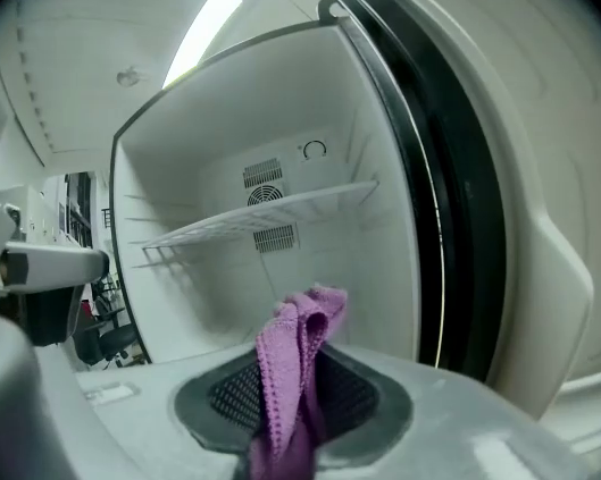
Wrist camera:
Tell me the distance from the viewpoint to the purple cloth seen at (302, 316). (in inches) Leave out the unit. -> 3.3
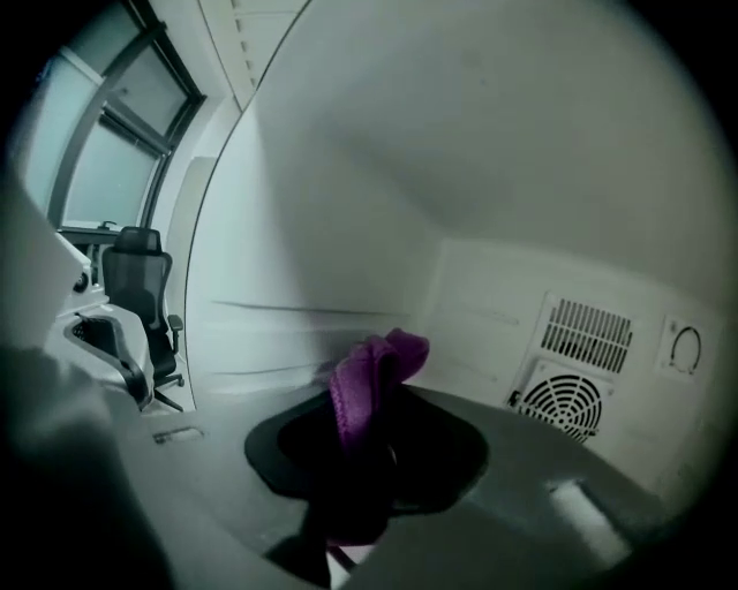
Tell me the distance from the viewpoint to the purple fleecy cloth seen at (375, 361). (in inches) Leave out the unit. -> 3.3
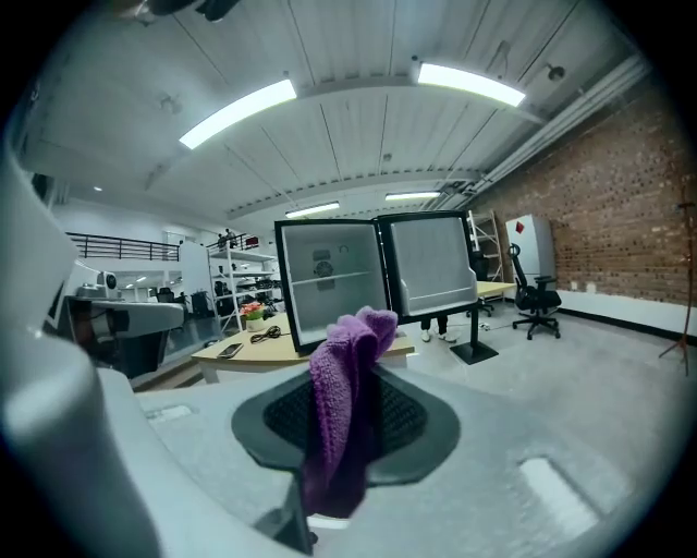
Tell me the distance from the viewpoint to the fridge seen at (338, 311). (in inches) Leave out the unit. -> 31.7
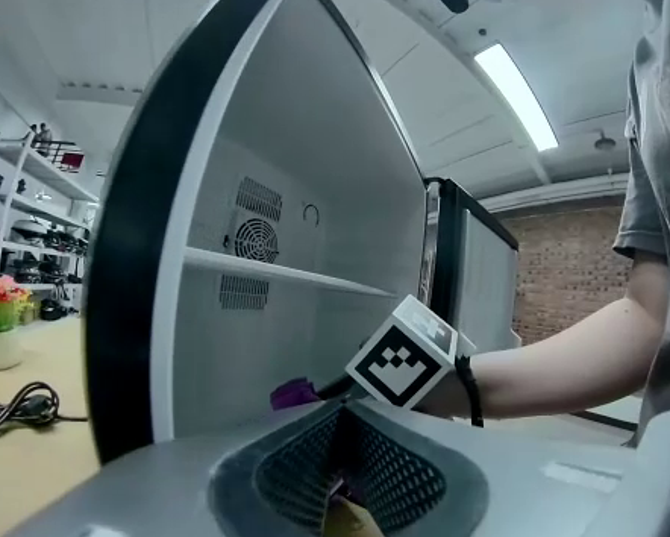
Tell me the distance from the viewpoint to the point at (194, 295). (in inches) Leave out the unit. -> 10.6
